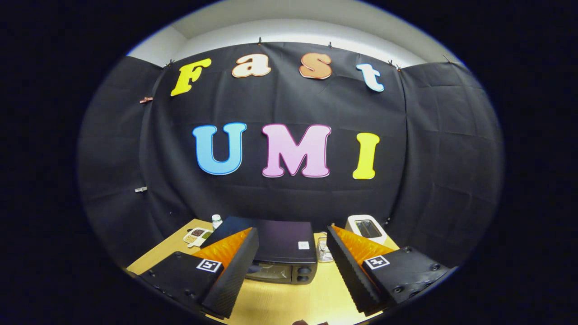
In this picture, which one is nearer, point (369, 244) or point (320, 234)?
point (369, 244)

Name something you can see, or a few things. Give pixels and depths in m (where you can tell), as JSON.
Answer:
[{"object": "white toaster", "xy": [366, 228], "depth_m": 0.487}, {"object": "wire rack", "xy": [323, 250]}, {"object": "small bottle", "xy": [216, 220]}, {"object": "oven", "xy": [282, 253]}, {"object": "wooden table", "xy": [289, 302]}]

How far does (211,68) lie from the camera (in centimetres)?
67.1

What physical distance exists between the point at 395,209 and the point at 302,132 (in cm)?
94.1

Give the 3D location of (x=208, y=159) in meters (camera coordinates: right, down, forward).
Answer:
(-0.505, -0.061, 0.784)

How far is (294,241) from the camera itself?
39.3cm

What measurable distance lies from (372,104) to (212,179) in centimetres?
115.2

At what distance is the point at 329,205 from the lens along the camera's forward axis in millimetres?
866

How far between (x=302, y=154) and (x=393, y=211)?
869mm

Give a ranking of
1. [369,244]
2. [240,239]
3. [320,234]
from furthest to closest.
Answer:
[320,234] > [240,239] > [369,244]

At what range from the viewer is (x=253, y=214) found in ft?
2.799

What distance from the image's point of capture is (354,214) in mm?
890

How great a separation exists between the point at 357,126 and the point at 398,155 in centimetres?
39.4

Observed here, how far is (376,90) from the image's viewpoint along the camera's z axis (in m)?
0.756

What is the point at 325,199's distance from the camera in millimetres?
859

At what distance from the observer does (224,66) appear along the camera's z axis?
679 mm

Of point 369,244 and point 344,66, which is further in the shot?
point 344,66

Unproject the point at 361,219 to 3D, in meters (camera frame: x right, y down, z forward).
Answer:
(0.294, 0.248, 0.549)
